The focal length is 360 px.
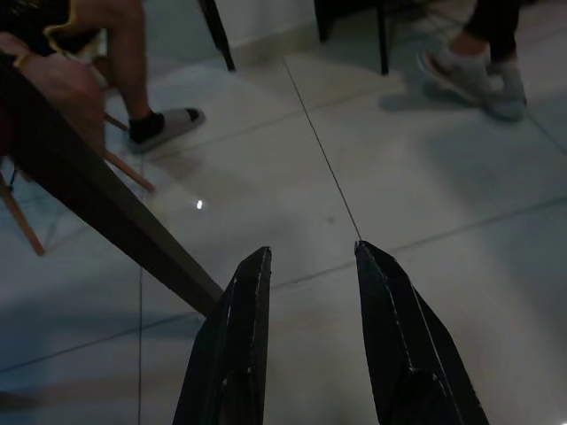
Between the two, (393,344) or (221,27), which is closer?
(393,344)

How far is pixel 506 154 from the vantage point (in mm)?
927

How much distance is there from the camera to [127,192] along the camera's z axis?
0.438 meters

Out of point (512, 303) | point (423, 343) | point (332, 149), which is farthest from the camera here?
point (332, 149)

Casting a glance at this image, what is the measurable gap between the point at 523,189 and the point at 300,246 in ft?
1.803

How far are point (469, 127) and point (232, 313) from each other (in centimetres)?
107.4

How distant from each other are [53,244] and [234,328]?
3.833 ft

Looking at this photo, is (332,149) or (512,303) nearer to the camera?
(512,303)

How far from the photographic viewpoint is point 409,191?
3.010 feet

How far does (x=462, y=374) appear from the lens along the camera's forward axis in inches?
2.73

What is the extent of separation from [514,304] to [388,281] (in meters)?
0.832

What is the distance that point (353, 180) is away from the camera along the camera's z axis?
38.05 inches

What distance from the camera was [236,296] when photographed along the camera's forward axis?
0.084 meters

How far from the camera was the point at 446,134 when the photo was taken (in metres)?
0.994

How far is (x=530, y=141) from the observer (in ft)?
3.072

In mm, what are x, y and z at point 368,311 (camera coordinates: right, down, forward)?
(20, 24, 89)

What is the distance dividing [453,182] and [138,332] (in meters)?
0.840

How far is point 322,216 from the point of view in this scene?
92.4cm

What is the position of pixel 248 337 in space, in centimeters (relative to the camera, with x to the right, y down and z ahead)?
(-0.8, 2.5, 7.2)

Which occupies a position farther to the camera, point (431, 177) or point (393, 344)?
point (431, 177)

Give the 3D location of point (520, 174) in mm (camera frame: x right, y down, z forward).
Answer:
(570, -93, 891)

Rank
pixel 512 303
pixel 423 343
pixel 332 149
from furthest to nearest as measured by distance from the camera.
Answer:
1. pixel 332 149
2. pixel 512 303
3. pixel 423 343

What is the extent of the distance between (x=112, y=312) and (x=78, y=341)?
95mm
